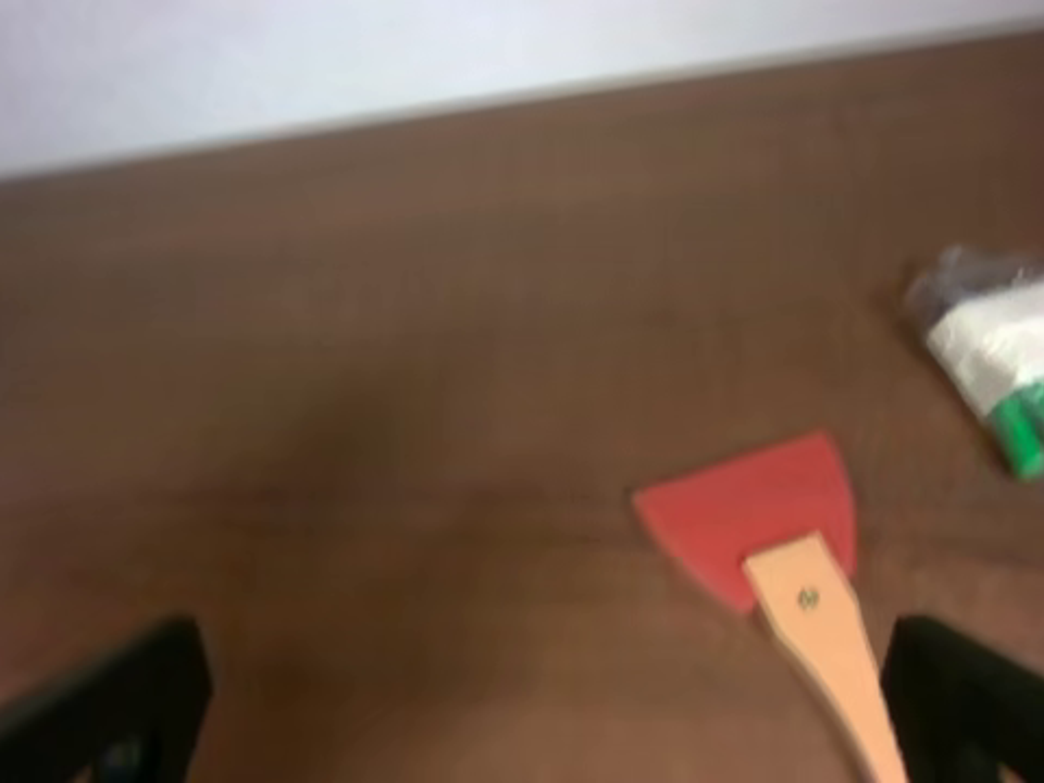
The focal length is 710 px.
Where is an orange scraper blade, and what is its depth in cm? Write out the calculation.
Location: (768, 499)
Opposite edges: (674, 557), (852, 498)
Size in pixels = sqrt((852 - 674)^2 + (557 - 498)^2) = 188 px
Physical size: about 8.2 cm
Distance = focal length * physical size / size in pixels = 710 * 8.2 / 188 = 31.0 cm
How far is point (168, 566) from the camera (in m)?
0.37
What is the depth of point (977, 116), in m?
0.46
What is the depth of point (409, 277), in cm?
47.4
